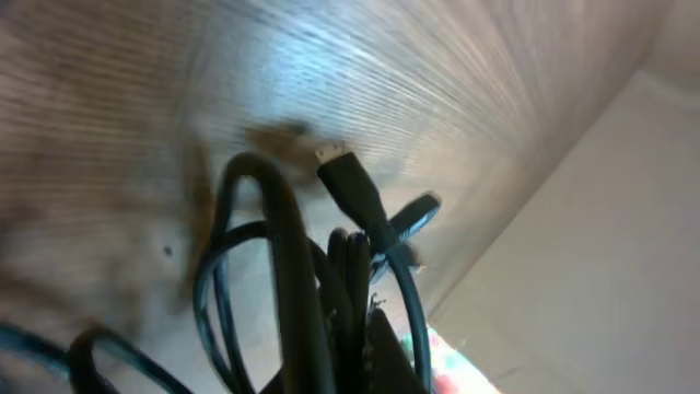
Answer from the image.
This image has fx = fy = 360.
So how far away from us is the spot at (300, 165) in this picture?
14.0 centimeters
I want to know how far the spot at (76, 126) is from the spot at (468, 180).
31.2 centimeters
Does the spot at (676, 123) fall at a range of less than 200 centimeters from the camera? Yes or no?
yes
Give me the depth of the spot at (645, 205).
71.4 centimeters
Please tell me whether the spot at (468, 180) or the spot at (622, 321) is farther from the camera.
the spot at (622, 321)
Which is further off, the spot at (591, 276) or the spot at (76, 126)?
the spot at (591, 276)
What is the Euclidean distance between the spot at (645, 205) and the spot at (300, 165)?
84.5 centimeters
